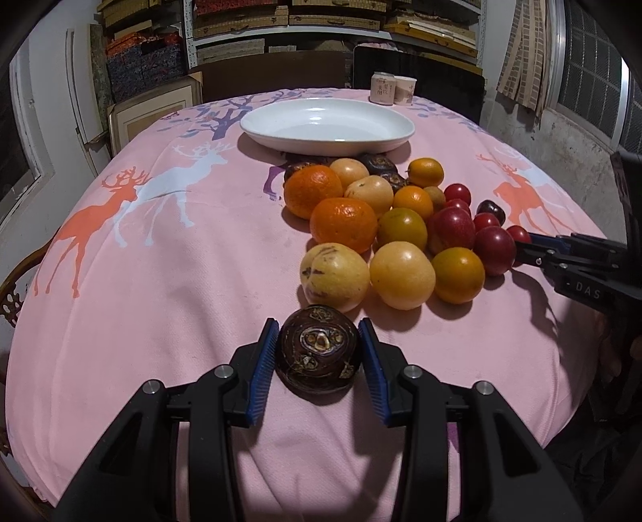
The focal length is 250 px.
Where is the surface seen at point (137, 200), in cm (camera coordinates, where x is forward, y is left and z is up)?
(23.0, 21.4, 7.6)

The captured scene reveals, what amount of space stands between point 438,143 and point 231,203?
13.85 inches

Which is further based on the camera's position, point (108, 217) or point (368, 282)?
point (108, 217)

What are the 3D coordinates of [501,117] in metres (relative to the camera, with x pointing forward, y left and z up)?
(1.135, -1.290, 1.030)

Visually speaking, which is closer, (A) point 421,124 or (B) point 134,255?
(B) point 134,255

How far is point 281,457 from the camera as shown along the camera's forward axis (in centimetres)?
8.3

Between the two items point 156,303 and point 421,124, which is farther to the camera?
point 421,124

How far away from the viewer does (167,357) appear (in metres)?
0.116

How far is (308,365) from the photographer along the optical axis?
97 millimetres

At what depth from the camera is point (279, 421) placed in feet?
0.313

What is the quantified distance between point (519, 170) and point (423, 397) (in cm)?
49.2

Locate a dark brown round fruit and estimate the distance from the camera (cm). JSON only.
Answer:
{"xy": [318, 355], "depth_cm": 9.8}

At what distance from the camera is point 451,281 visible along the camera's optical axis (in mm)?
135

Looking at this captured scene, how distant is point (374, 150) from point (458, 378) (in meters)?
0.245

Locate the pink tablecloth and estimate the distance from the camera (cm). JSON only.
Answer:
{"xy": [180, 281], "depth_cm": 15.0}

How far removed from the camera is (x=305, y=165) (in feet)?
0.764

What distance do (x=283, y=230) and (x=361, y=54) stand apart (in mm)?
1404

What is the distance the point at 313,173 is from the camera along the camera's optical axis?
183 millimetres

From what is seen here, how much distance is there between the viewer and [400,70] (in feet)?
3.580
